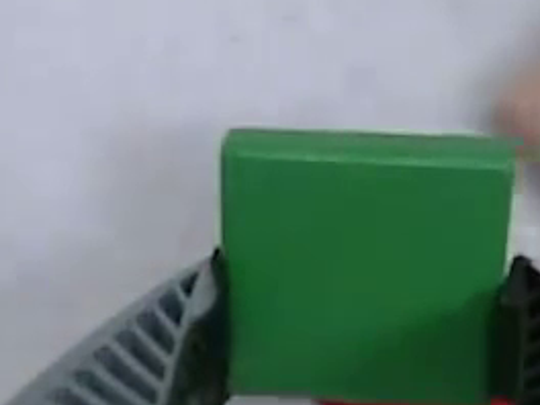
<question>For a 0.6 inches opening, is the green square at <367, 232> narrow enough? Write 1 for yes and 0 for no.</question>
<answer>0</answer>
